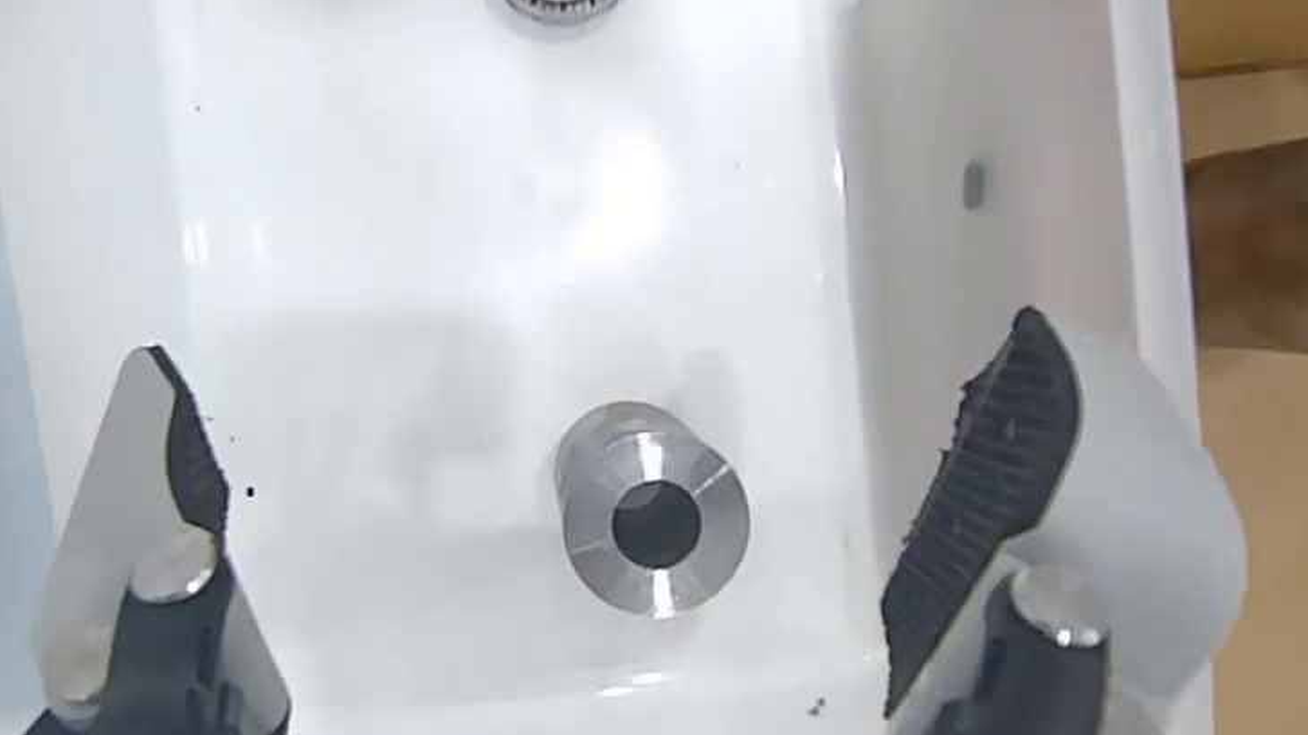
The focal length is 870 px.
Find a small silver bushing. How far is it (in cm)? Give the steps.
Pixel: (654, 508)
Edge pixels: (585, 583), (702, 441)
Apparent size = √((702 - 585)² + (583 - 441)²) = 184 px
True size ≈ 3.6 cm
Depth = focal length · true size / apparent size = 870 · 3.6 / 184 = 17.0 cm
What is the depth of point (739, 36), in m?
0.217
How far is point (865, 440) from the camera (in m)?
0.223
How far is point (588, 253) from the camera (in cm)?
21.8
